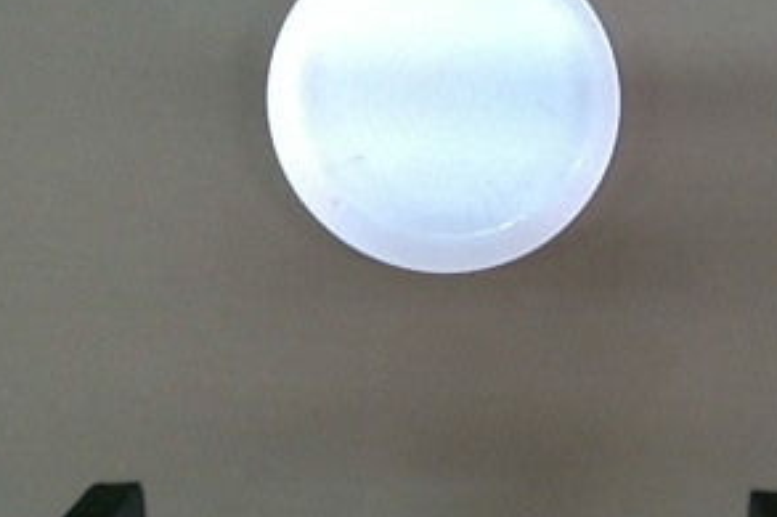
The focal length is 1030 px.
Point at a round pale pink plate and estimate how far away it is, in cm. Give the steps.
Position in the image: (438, 99)
Opposite edges: (266, 99), (619, 99)
Apparent size = 619 − 266 = 353 px
Actual size ≈ 18.6 cm
Depth = focal length × actual size ÷ apparent size = 1030 × 18.6 ÷ 353 = 54.3 cm
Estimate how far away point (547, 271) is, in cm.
57.9
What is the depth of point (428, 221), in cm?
56.7
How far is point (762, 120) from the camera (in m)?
0.559
